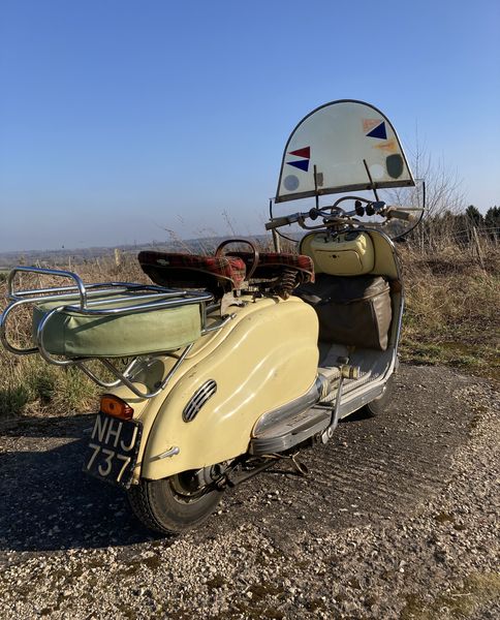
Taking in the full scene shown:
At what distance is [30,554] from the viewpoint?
228 cm

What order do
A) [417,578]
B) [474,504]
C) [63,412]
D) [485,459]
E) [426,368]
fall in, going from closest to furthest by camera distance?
[417,578], [474,504], [485,459], [63,412], [426,368]

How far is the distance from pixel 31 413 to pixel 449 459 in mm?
3098

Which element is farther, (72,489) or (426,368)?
(426,368)

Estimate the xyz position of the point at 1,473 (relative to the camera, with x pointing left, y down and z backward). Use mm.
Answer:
(1499, 988, -3090)

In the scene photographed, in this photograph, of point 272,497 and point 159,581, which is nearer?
point 159,581

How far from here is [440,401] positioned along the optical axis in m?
4.04

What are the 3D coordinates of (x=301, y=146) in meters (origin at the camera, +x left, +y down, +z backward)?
(-0.40, -1.29, -4.03)

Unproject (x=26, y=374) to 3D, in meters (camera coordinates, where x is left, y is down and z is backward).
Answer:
(1.93, 0.56, -4.41)

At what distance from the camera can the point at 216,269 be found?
2371mm

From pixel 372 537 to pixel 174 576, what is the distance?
2.90ft

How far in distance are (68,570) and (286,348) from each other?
4.56 ft

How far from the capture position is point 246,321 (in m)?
2.49

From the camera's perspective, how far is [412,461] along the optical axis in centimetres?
303

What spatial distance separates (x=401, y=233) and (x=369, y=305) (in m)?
0.60

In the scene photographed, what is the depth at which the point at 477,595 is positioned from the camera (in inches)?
75.7

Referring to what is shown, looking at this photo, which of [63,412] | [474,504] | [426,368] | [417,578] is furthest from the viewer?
[426,368]

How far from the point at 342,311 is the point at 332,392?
812 millimetres

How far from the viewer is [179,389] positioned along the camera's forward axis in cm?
216

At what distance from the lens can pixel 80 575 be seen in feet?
6.96

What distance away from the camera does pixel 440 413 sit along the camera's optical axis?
12.4 feet

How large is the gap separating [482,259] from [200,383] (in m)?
8.27

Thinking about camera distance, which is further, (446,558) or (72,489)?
(72,489)
